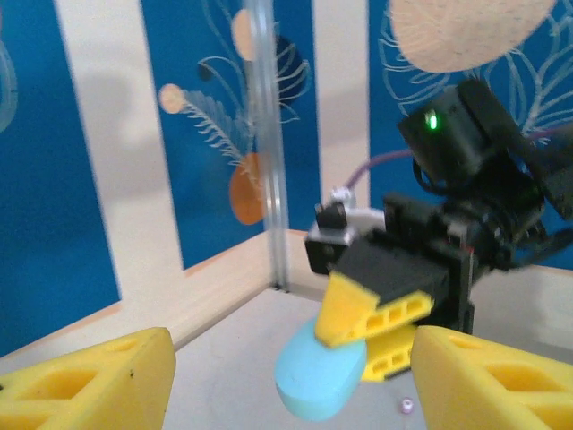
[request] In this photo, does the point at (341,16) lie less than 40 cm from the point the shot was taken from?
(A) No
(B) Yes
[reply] A
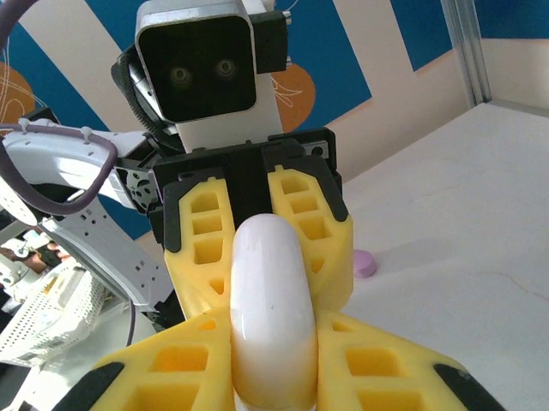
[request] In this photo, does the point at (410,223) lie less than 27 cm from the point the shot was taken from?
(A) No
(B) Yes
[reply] A
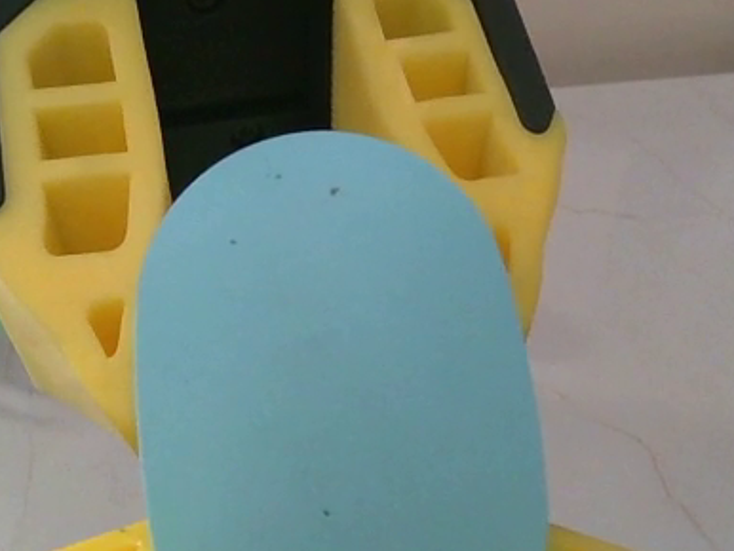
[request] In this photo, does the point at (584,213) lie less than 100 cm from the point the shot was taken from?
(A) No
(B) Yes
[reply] B
